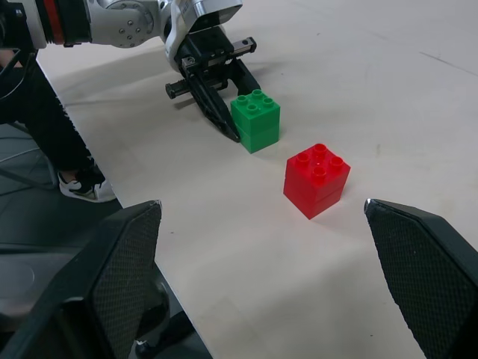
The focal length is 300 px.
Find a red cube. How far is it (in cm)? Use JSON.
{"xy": [317, 179], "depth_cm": 18.8}
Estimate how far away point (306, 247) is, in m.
0.19
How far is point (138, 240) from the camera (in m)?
0.08
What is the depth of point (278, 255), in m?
0.19
